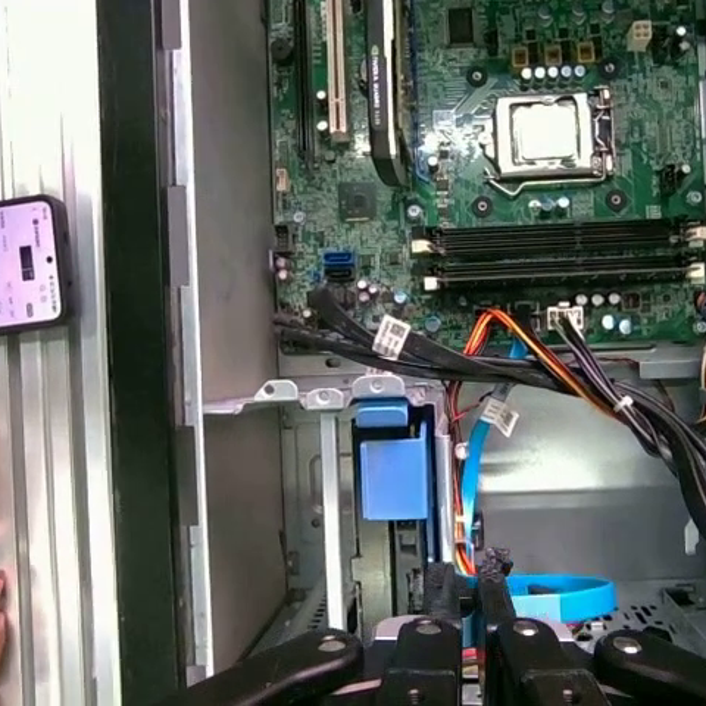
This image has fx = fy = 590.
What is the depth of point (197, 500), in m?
0.184
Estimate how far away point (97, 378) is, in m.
0.359
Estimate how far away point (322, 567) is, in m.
0.347
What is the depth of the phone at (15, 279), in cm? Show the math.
Real size ≈ 8.0 cm
Opposite edges: (15, 199), (15, 331)
Size in pixels = 331 - 199 = 132 px
Distance = focal length · real size / size in pixels = 590 · 8.0 / 132 = 35.8 cm
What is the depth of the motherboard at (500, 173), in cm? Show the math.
Real size ≈ 24.3 cm
Opposite edges: (274, 173), (705, 173)
Size in pixels = 705 - 274 = 431 px
Distance = focal length · real size / size in pixels = 590 · 24.3 / 431 = 33.3 cm
